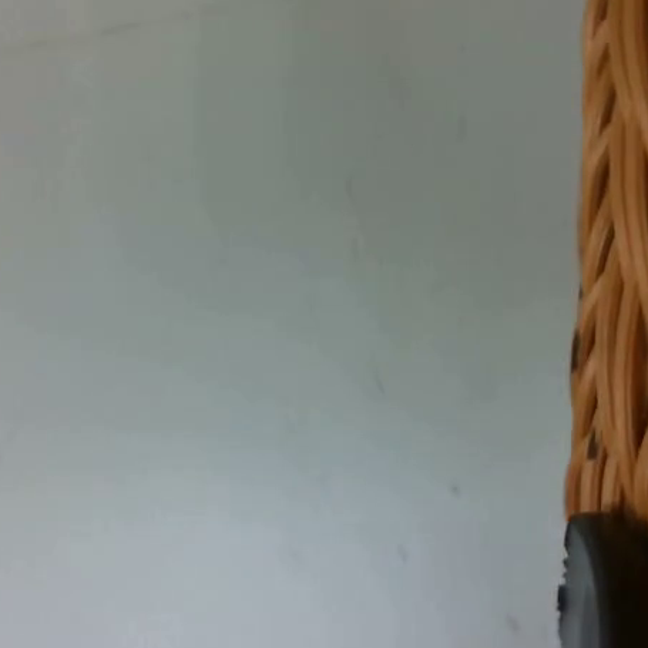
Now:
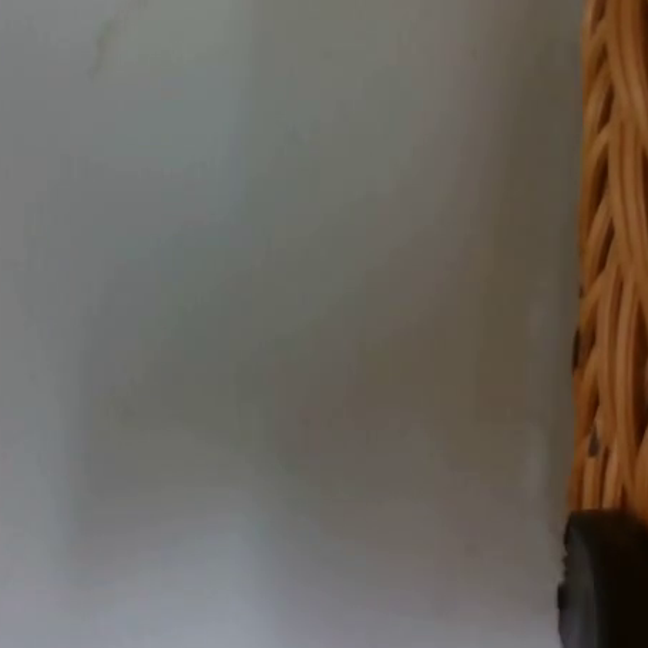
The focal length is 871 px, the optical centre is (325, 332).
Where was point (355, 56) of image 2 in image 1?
[110, 413]
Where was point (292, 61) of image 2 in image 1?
[75, 430]
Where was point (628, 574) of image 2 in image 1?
on the gripper
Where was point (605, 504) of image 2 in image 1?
on the gripper
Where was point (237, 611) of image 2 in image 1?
out of view
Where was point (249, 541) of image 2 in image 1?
out of view
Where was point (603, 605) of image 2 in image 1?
on the gripper
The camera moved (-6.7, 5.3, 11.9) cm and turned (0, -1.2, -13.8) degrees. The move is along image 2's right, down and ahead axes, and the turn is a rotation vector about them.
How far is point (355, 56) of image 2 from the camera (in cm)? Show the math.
Match in image 1: (110, 413)
Lens distortion: small
With the camera's turn undone = (110, 413) rotated by (0, 1.2, 13.8) degrees = (116, 361)
Disparity in y = 361 - 56 = 305 px
Pixels from centre = 361 - 332 = 29 px
Depth = (focal length × move down - pixels from centre × move ahead) / disparity = (871 × 5.3 - 29 × 11.9) / 305 = (4616.3 - 345.1) / 305 = 4271.2 / 305 = 14.0 cm
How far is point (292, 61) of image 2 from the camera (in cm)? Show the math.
Match in image 1: (75, 430)
Lens distortion: small
With the camera's turn undone = (75, 430) rotated by (0, 1.2, 13.8) degrees = (78, 370)
Disparity in y = 370 - 61 = 309 px
Pixels from centre = 370 - 332 = 38 px
Depth = (focal length × move down - pixels from centre × move ahead) / disparity = (871 × 5.3 - 38 × 11.9) / 309 = (4616.3 - 452.2) / 309 = 4164.1 / 309 = 13.5 cm
